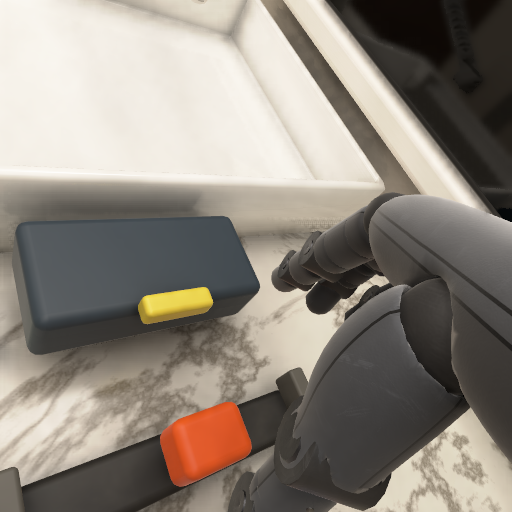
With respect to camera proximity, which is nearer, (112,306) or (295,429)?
(295,429)

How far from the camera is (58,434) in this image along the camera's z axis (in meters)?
0.273

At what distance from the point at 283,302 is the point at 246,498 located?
327mm

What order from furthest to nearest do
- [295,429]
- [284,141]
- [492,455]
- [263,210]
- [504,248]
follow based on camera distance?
[284,141]
[492,455]
[263,210]
[295,429]
[504,248]

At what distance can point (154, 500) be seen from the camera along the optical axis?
266 mm

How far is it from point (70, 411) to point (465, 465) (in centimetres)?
41.0

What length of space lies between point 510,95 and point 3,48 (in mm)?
549

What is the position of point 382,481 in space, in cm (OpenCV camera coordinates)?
(3.1, 5.5, 9.8)

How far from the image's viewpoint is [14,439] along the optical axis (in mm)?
260

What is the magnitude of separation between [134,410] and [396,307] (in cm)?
27.4

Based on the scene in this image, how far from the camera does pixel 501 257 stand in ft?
0.241

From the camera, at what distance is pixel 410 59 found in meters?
0.500

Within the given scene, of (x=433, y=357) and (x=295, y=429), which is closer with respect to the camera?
(x=433, y=357)

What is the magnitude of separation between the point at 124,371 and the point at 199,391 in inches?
2.54

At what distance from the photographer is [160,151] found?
0.477 meters

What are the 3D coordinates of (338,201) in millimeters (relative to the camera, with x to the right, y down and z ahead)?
(101, -67, 492)

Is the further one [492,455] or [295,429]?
[492,455]

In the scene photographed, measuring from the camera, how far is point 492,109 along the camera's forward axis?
43.2 cm

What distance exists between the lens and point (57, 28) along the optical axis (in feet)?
1.678

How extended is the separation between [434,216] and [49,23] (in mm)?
586

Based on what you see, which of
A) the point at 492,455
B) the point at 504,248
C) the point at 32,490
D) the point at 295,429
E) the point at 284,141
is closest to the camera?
the point at 504,248

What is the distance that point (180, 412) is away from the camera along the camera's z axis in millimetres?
322

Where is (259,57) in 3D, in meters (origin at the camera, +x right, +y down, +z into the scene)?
(0.006, -0.337, 0.681)
